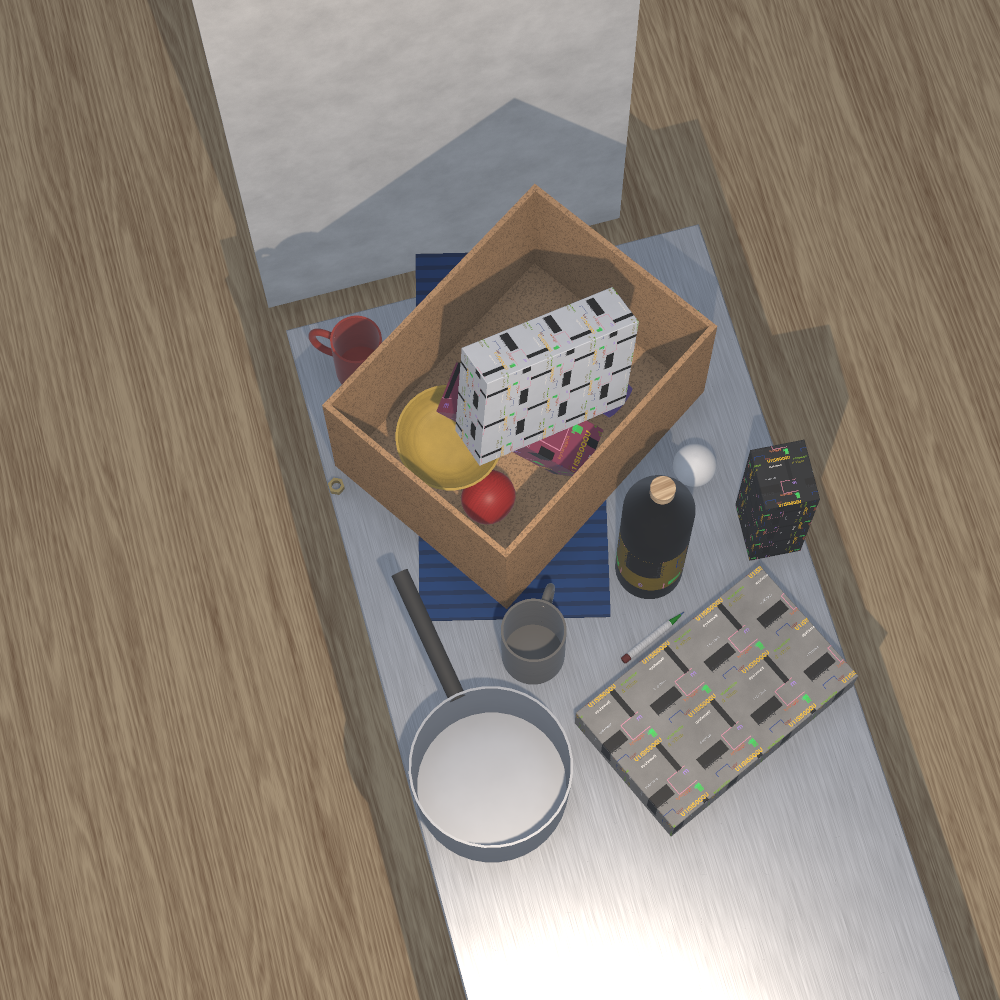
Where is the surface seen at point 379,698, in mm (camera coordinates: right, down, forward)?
(-187, 308, 3648)

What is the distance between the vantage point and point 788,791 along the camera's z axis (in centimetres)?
295.5

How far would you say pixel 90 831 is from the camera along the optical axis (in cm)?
358.3

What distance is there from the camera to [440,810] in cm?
294.6

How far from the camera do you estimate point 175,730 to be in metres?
3.634

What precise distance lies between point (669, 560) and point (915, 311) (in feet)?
3.739

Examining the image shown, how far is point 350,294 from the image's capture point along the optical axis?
3870mm

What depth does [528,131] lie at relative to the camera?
139.12 inches

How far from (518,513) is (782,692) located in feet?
1.376

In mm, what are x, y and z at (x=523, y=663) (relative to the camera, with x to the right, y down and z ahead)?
(29, 203, 2911)

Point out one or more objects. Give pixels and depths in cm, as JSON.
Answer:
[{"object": "mug", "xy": [348, 343], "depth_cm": 313.0}, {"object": "box", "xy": [545, 375], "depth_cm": 280.6}]

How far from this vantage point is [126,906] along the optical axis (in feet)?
11.633

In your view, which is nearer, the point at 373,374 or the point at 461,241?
the point at 373,374

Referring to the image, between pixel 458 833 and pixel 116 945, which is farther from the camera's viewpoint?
pixel 116 945

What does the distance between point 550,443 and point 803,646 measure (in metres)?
0.409

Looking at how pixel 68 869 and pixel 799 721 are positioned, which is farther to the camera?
pixel 68 869

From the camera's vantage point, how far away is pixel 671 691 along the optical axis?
9.643 feet

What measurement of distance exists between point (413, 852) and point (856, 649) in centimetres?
75.8
